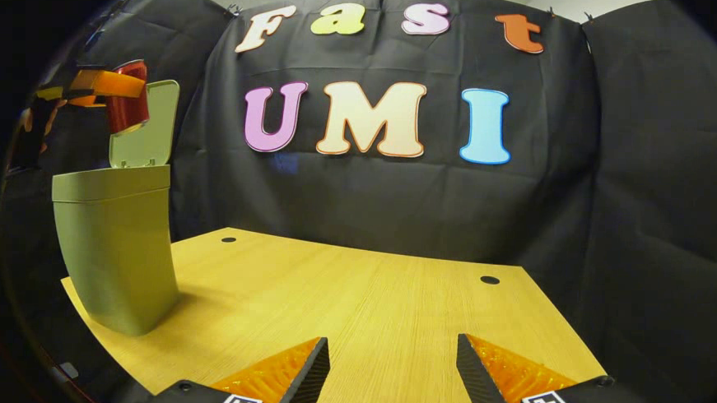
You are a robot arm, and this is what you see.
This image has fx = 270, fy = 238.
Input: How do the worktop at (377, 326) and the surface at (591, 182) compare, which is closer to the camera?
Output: the worktop at (377, 326)
